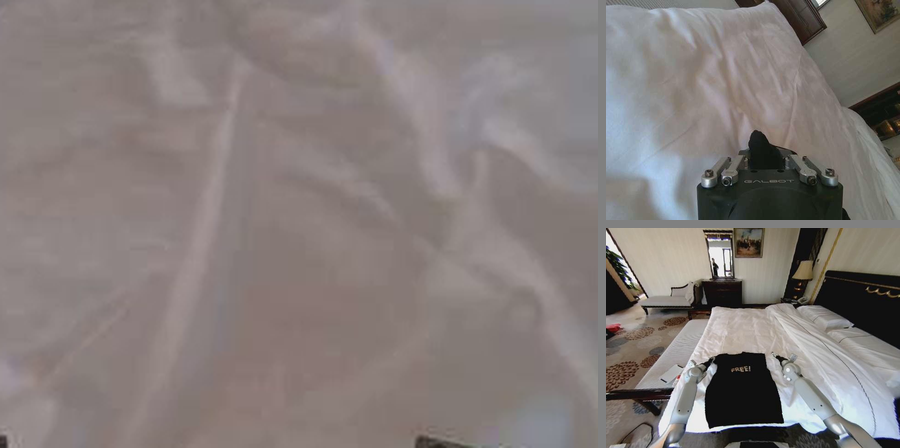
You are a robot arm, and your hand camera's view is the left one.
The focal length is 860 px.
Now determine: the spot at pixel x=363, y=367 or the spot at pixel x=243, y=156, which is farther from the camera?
the spot at pixel x=243, y=156
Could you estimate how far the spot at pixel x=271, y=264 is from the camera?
roughly 39.1 cm
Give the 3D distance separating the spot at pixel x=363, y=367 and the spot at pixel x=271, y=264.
roughly 9.1 cm
